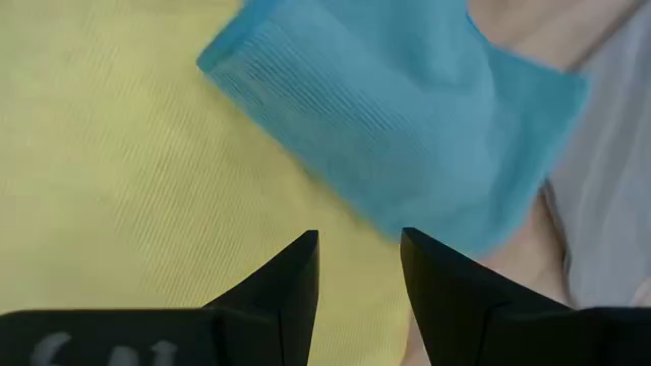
Would the centre of the photo get closer to the yellow towel at (157, 197) if the yellow towel at (157, 197) were nudged slightly leftward?
A: yes
B: no
=> B
Suppose two grippers wait at opposite side edges of the image. Which one, left or right, has the longer reach to the turquoise towel at (425, 120)?
A: left
B: right
=> A
After flipping this image so left swaps with right, is the yellow towel at (157, 197) on the left or right?
A: right
B: left
=> A
